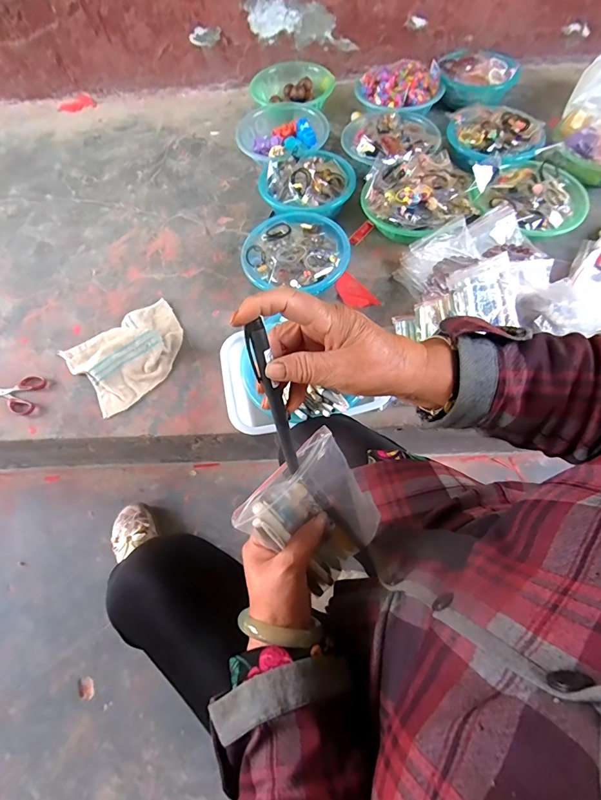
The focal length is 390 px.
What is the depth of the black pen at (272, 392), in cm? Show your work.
Opposite edges: (251, 321), (292, 474)
Real span parallel to the image plane ≈ 12.3 cm
Span in pixels = √((292 - 251)² + (474 - 321)²) = 158 px
Distance from the camera = focal length × real span / span in pixels = 390 × 12.3 / 158 = 30.4 cm
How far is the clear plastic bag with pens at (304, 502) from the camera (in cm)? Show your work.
Opposite edges: (236, 529), (332, 434)
Real span parallel to the image plane ≈ 13.1 cm
Span in pixels = √((332 - 236)² + (529 - 434)²) = 135 px
Distance from the camera = focal length × real span / span in pixels = 390 × 13.1 / 135 = 37.8 cm
